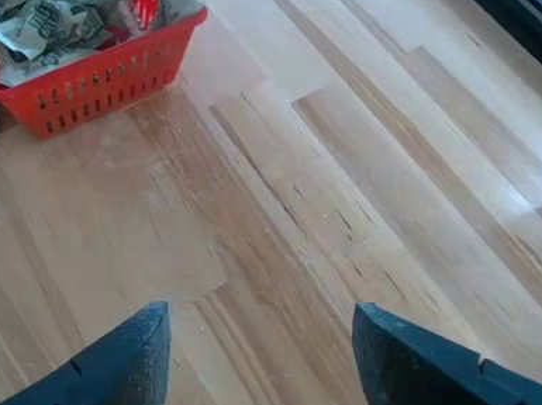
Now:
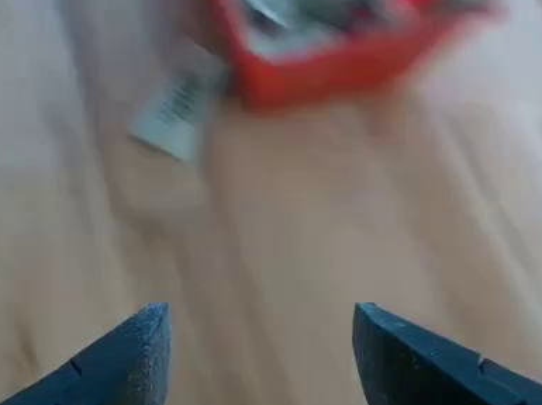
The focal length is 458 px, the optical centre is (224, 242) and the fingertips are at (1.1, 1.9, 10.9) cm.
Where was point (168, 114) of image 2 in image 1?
out of view
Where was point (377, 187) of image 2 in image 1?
[158, 181]
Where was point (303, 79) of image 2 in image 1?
[68, 100]
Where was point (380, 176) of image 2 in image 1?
[158, 170]
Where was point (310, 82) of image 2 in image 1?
[75, 102]
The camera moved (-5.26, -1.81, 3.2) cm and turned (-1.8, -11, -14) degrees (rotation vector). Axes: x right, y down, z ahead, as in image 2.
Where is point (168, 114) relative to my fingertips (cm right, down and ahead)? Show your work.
Match in image 1: out of view, so can't triangulate
Estimated depth ≈ 23.0 cm
Right of the camera = (x - centre x) * depth / focal length = (168 - 224) * 23.0 / 458 = -2.8 cm
Down from the camera = (y - centre y) * depth / focal length = (114 - 242) * 23.0 / 458 = -6.4 cm
From the fingertips = (right, down, depth) - fingertips = (-2.8, -6.4, 23.0) - (1.1, 1.9, 10.9) = (-3.9, -8.3, 12.1) cm
Between the fingers? no
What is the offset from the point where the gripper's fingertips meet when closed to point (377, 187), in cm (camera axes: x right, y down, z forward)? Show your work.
Match in image 1: (158, 181)
Lens distortion: small
Without the rotation = (158, 181) rotated by (1.8, 11, 14) degrees = (264, 163)
Shift in x = 264 - 377 = -113 px
Pixels from centre = 264 - 224 = 40 px
Depth = (focal length * move right - pixels from centre * move ahead) / shift = (458 * (-5.26) - 40 * 3.2) / (-113) = (-2409.08 - 128) / (-113) = -2537.08 / (-113) = 22.5 cm
Right of the camera = (x - centre x) * depth / focal length = (377 - 224) * 22.5 / 458 = 7.5 cm
Down from the camera = (y - centre y) * depth / focal length = (187 - 242) * 22.5 / 458 = -2.7 cm
From the fingertips = (right, down, depth) - fingertips = (7.5, -2.7, 22.5) - (1.1, 1.9, 10.9) = (6.4, -4.6, 11.6) cm
Between the fingers? no
